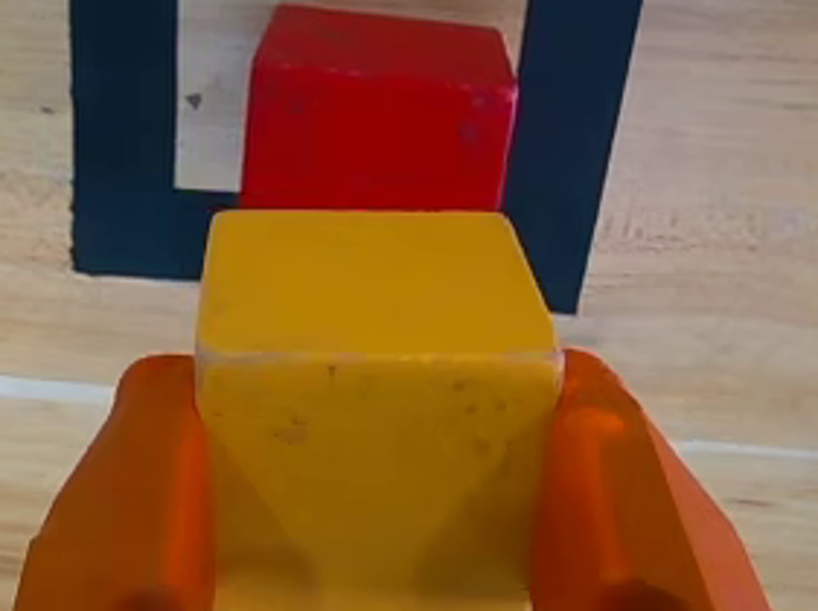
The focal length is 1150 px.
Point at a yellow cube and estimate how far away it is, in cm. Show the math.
Location: (374, 347)
Opposite edges: (205, 423), (545, 423)
Size in pixels = 545 − 205 = 340 px
Physical size ≈ 3.8 cm
Depth = focal length × physical size / size in pixels = 1150 × 3.8 / 340 = 12.9 cm
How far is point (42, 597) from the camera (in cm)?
10.2
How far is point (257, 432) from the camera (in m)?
0.13
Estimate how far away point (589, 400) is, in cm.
12.6
